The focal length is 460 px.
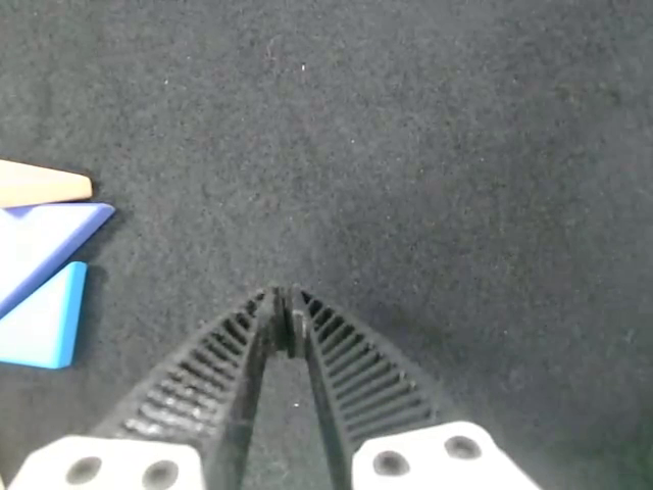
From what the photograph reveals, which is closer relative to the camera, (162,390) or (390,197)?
(162,390)

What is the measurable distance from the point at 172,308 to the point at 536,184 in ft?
0.412

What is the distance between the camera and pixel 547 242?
0.146 metres

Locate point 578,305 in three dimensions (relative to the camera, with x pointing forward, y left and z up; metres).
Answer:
(0.143, -0.079, -0.021)

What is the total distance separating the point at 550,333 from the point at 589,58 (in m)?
0.089

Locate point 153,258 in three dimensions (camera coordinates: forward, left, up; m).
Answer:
(0.160, 0.058, -0.007)

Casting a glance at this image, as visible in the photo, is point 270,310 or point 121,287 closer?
point 270,310

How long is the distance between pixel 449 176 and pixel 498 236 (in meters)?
0.025

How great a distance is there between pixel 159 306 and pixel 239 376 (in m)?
0.074

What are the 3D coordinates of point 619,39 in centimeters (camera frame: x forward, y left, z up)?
(15.0, -9.7, 6.5)

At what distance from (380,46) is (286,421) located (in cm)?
13.0

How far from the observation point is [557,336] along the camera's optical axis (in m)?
0.142

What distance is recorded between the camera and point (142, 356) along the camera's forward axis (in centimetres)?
15.6

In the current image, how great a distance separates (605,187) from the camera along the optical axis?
5.74 inches

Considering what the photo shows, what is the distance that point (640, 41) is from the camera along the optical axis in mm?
150

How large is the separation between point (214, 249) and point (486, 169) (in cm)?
9.3

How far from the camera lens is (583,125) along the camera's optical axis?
149 millimetres

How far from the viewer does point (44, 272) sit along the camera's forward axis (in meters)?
0.156

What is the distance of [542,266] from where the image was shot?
0.145 m

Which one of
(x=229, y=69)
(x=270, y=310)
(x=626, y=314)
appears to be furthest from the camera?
(x=229, y=69)

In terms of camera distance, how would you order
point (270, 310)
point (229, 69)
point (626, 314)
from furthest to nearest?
point (229, 69)
point (626, 314)
point (270, 310)

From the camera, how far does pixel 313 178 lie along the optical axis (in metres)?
0.156
